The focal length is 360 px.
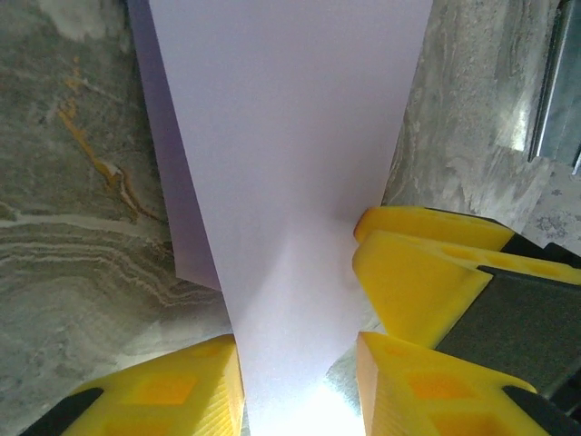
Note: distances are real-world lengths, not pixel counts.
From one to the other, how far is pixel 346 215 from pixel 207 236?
2.55 inches

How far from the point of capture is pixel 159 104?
0.226ft

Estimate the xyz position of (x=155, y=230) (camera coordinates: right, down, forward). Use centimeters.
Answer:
(-3.2, 0.3, 8.1)

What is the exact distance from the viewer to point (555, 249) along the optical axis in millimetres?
145

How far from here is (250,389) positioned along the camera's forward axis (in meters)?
0.139

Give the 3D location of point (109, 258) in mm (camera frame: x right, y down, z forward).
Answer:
(-39, 8, 75)

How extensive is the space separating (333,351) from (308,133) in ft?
0.424

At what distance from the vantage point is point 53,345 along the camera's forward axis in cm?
7.4

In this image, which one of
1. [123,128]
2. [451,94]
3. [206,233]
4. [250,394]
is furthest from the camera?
[451,94]

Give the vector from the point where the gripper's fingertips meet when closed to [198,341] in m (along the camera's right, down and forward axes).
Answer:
(-0.030, 0.002, 0.014)

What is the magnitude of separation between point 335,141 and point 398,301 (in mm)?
53

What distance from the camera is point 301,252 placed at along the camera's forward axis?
12.6 cm

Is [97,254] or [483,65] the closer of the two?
[97,254]

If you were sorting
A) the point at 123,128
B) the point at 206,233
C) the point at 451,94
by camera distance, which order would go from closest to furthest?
the point at 123,128, the point at 206,233, the point at 451,94

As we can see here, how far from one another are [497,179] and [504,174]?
17 millimetres

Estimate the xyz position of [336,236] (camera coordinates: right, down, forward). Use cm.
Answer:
(1.6, 0.7, 13.9)

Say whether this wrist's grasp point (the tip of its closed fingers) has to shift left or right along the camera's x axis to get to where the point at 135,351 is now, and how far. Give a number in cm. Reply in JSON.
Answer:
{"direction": "left", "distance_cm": 4.2}

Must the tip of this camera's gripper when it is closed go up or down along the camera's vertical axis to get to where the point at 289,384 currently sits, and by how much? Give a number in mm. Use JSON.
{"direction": "down", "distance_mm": 42}

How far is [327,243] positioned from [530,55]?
0.205 meters

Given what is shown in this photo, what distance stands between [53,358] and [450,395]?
82 mm

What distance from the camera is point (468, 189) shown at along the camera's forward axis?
253 mm

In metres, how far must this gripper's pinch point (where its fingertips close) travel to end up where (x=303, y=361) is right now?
0.079

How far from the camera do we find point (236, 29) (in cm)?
7.4

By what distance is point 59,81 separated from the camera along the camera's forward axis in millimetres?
56

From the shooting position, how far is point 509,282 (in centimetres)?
9.0

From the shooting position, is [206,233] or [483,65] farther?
[483,65]

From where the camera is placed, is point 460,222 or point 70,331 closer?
point 70,331
